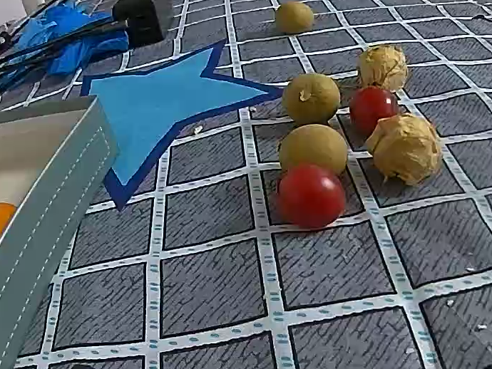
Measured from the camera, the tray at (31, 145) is 21 cm away.
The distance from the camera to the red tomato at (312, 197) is 15 cm.
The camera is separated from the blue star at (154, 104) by 24 cm.
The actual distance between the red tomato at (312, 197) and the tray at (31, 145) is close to 17 cm.
